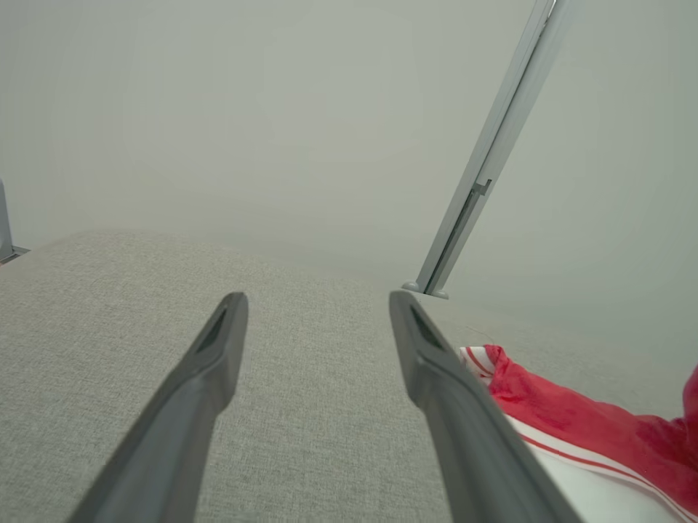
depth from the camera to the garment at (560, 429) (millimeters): 262
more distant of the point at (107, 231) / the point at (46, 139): point at (46, 139)
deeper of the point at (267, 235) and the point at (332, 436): point at (267, 235)
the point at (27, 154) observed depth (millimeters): 687
